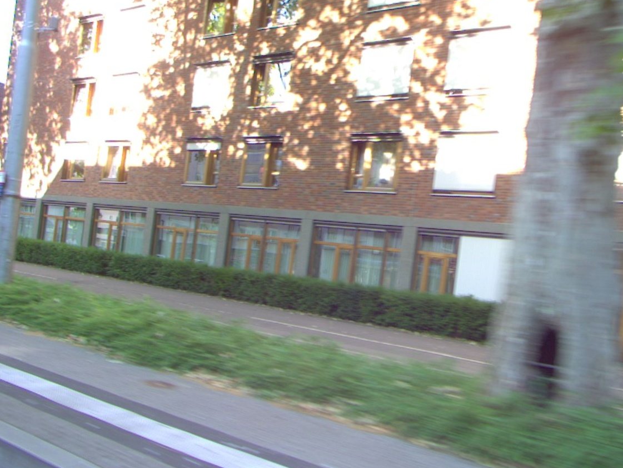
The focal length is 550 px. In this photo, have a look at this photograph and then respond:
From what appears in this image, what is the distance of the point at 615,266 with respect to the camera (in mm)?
4089

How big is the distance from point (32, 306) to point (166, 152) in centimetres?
1760

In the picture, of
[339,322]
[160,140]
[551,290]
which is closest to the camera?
[551,290]

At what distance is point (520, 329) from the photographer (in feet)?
13.6

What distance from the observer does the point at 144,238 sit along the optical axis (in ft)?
82.1

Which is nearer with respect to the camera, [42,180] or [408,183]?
[408,183]

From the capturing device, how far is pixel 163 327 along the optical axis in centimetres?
638

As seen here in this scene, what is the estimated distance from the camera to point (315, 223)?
19.7m

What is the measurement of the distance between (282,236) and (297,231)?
2.43ft

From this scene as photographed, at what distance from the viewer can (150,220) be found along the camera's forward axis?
2498 cm

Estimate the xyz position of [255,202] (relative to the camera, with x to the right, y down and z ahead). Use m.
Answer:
(-2.08, -1.14, 21.46)

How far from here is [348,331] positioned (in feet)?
45.9

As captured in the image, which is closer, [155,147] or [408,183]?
[408,183]

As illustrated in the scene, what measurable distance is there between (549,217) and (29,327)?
6498 millimetres

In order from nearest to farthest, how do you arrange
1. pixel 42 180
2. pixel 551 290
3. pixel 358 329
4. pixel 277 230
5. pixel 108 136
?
pixel 551 290
pixel 358 329
pixel 277 230
pixel 108 136
pixel 42 180

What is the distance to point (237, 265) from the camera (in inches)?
882

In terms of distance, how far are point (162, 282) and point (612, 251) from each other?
1907 centimetres

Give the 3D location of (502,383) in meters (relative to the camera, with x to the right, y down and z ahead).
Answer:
(1.51, 1.13, 4.16)

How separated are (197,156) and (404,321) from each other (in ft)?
42.9

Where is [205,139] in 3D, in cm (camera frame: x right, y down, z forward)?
(-425, -368, 2323)

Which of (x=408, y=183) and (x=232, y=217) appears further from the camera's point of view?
(x=232, y=217)

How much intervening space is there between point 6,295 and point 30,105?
3.12 meters

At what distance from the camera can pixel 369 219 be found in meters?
18.4
